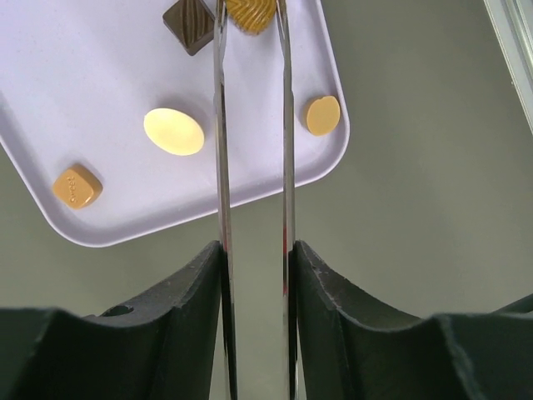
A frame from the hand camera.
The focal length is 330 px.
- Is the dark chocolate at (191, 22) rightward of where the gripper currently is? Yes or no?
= No.
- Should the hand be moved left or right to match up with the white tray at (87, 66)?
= left
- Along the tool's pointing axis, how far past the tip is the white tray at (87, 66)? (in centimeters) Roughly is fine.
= 12
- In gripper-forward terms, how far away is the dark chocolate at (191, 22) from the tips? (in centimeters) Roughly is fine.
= 13
